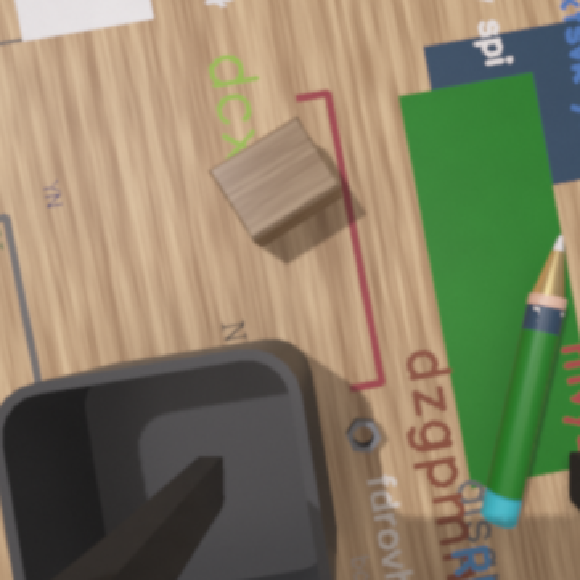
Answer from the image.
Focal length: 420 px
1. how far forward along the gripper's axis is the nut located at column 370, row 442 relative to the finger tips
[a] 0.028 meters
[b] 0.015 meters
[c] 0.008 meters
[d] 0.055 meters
d
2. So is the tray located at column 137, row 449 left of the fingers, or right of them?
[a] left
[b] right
a
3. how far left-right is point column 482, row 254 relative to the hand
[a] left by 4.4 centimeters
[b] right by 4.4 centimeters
b
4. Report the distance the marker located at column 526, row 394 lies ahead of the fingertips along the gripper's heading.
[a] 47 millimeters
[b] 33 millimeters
a
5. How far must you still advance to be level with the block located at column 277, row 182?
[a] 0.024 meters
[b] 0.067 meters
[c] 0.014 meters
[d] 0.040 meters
d
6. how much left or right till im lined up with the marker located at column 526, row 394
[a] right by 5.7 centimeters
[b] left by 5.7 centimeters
a
